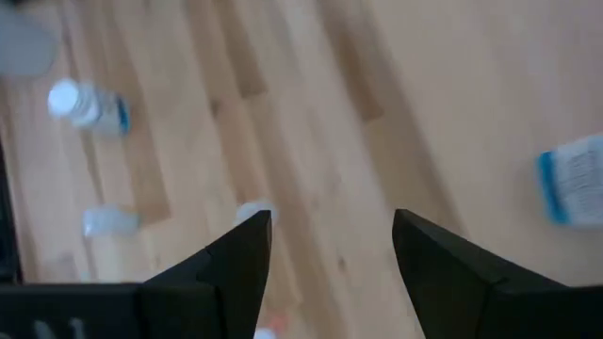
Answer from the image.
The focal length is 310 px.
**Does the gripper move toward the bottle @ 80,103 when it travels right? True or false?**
false

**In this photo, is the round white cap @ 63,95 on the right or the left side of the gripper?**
left

